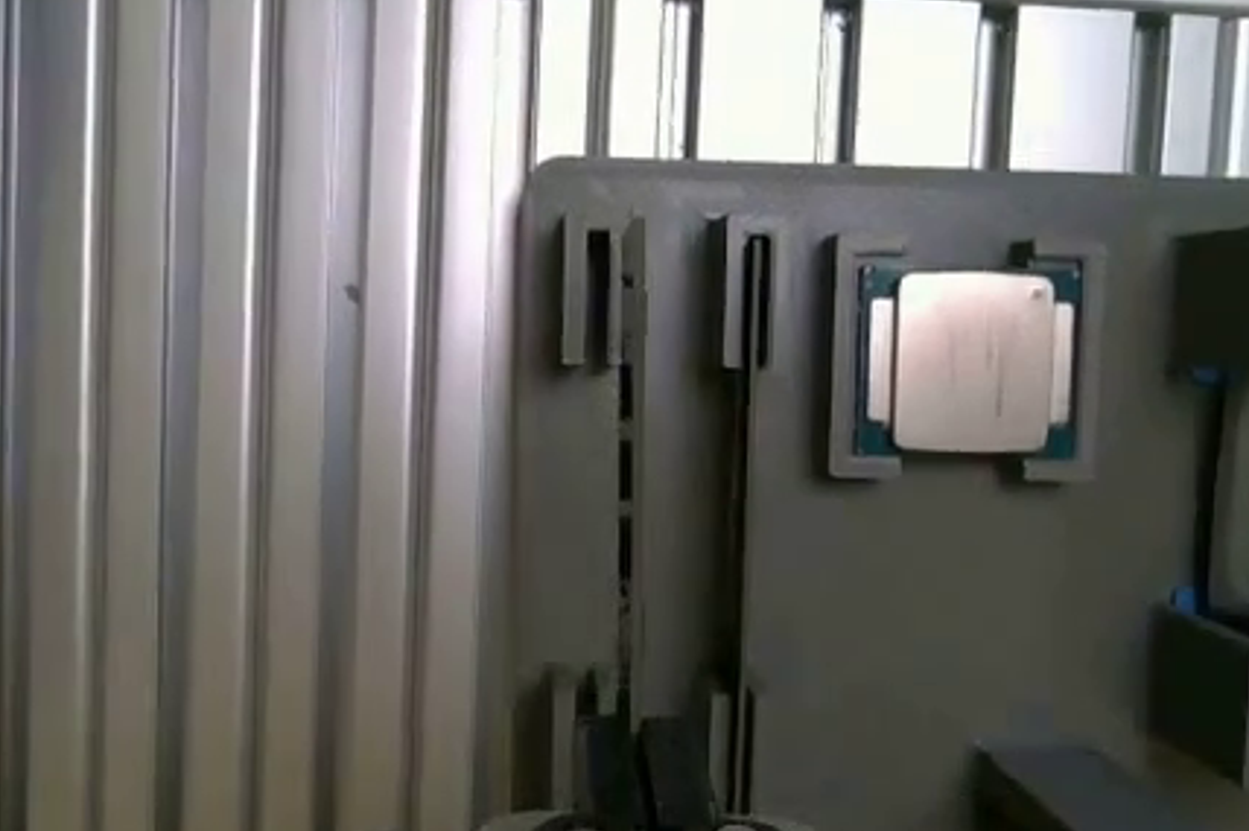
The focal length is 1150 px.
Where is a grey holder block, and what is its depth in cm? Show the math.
Pixel: (1203, 666)
Edges: (1203, 763), (1210, 623)
Apparent size = √((1210 − 1203)² + (763 − 623)²) = 140 px
True size ≈ 3.3 cm
Distance from the camera = focal length × true size / apparent size = 1150 × 3.3 / 140 = 27.1 cm
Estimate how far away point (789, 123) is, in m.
0.285
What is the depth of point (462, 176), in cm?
28.3
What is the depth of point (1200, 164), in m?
0.290
